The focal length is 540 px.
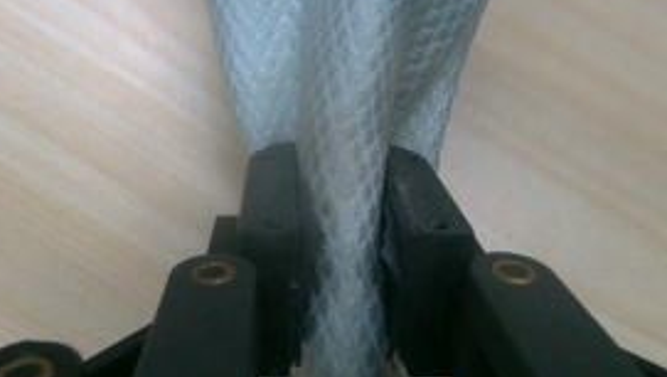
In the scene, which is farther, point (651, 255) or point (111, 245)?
point (651, 255)

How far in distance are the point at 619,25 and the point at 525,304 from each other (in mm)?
128

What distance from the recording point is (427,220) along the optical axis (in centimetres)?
7.7

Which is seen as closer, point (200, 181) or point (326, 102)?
point (326, 102)

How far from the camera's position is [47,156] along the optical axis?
125 millimetres

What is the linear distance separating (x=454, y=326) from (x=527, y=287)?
0.045 feet

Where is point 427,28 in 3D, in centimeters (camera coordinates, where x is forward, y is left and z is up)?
(8.9, -1.5, 2.7)

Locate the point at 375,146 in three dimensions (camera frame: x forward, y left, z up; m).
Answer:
(0.086, -0.006, 0.007)

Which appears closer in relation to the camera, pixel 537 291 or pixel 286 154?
pixel 537 291

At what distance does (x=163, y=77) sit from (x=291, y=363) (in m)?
0.086

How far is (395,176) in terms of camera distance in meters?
0.087

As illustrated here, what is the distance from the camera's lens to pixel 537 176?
0.151 m

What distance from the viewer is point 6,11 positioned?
0.414ft

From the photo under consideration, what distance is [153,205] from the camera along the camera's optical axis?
0.130m

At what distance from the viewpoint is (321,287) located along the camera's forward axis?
0.084m

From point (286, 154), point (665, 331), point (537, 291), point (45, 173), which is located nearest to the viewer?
point (537, 291)

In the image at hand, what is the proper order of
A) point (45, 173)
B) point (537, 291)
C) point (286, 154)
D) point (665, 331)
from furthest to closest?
point (665, 331)
point (45, 173)
point (286, 154)
point (537, 291)

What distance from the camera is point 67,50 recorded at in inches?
5.06

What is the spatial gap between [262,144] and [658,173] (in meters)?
0.120

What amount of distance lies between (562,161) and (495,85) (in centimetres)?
2.8

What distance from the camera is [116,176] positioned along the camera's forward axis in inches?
5.07

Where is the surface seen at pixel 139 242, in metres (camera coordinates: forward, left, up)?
(0.129, 0.048, -0.013)

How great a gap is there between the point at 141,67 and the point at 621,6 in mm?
139
